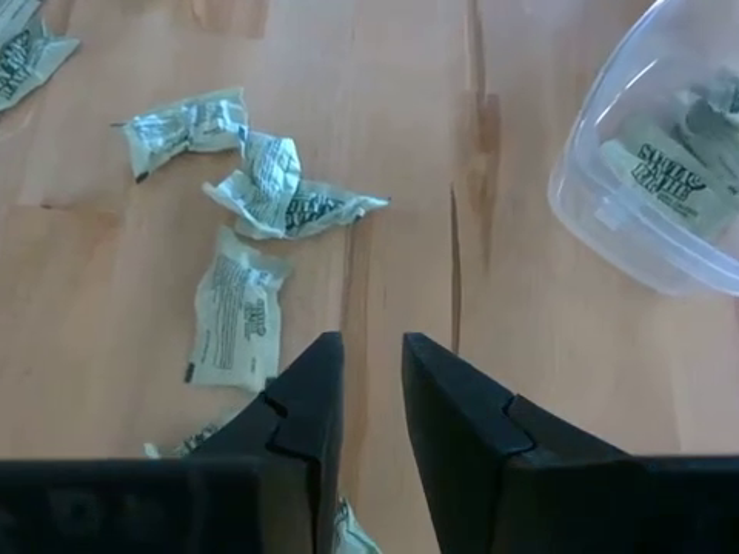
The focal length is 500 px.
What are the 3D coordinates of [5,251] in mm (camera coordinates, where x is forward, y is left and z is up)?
(179, 137, 10)

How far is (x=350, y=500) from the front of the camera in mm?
172

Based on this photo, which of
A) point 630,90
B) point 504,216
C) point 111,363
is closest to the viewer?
point 111,363

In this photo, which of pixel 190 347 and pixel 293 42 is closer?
pixel 190 347

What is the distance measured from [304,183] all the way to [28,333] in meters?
0.115

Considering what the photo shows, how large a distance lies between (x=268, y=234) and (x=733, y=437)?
0.191 m

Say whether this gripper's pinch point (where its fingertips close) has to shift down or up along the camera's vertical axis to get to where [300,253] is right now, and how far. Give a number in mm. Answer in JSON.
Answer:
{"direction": "up", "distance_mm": 27}

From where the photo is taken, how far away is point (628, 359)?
203mm

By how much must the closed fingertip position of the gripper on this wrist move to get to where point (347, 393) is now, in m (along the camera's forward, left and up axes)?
(0.073, 0.011, -0.024)

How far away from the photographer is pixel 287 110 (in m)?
0.215

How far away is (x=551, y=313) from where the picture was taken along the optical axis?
204 millimetres

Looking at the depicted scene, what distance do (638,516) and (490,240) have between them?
17.4 cm

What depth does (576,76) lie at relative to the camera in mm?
243

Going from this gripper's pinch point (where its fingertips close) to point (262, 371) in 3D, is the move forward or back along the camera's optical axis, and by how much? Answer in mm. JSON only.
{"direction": "forward", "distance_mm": 65}

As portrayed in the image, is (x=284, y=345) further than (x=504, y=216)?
No

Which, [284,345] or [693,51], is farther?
[693,51]

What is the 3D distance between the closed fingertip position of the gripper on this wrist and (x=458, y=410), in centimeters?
3.6

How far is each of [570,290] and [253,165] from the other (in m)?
0.136

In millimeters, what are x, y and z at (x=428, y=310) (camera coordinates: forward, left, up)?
(197, -22, -13)

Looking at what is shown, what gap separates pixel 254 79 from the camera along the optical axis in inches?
8.57

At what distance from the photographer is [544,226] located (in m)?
0.215

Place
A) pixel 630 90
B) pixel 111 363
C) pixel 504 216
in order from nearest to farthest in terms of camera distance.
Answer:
pixel 111 363, pixel 504 216, pixel 630 90

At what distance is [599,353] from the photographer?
0.661 feet

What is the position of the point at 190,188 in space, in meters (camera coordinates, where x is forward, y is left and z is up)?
(0.198, 0.072, 0.036)

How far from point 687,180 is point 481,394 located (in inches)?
7.63

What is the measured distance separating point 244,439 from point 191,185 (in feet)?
0.520

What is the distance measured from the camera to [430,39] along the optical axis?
0.781 feet
